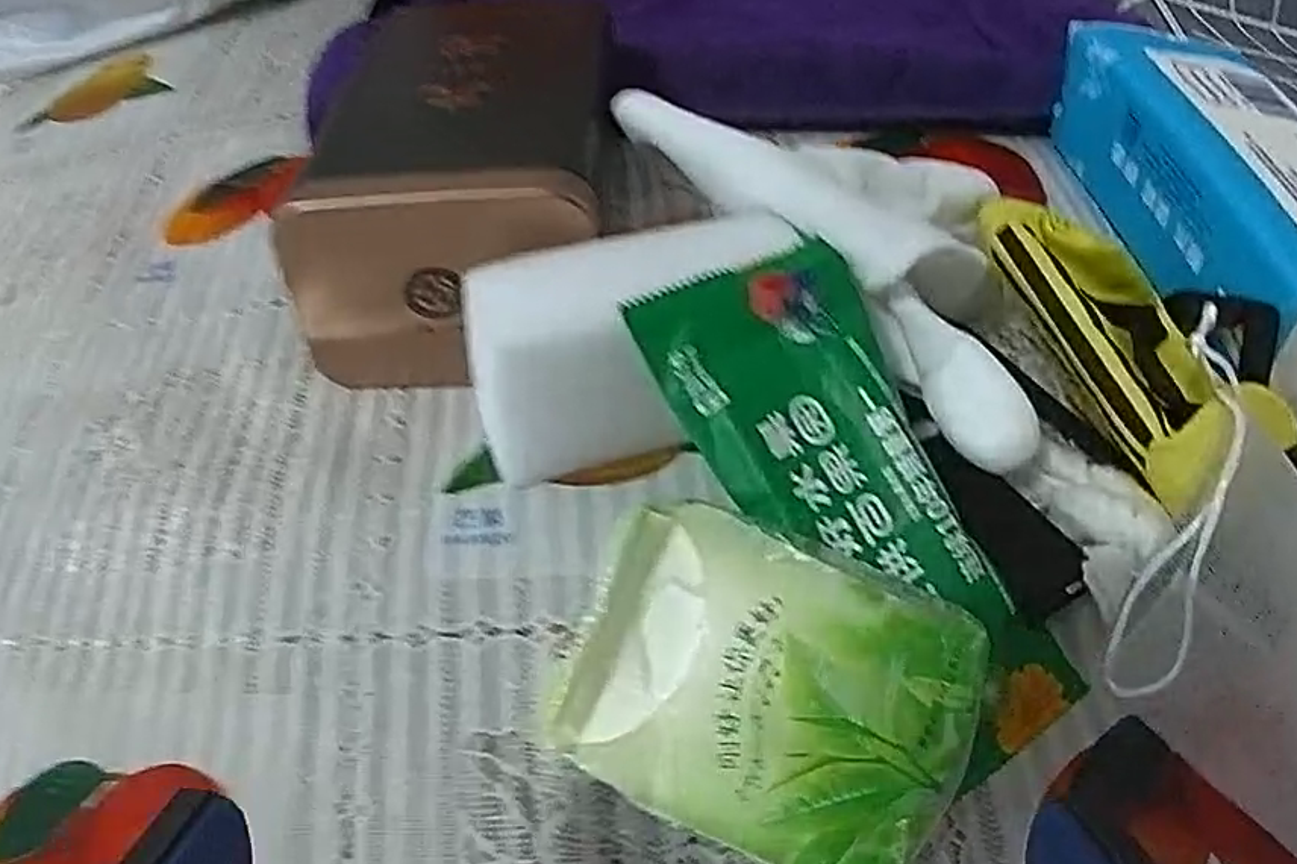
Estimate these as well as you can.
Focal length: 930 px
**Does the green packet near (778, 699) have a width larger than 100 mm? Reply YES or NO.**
NO

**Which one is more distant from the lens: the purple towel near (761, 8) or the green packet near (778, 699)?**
the purple towel

